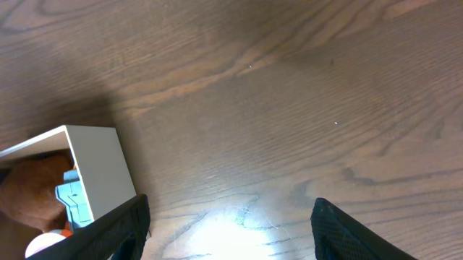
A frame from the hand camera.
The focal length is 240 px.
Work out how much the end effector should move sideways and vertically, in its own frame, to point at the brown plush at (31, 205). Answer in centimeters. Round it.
26cm to the left / 15cm down

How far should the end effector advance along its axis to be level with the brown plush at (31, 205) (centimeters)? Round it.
16cm

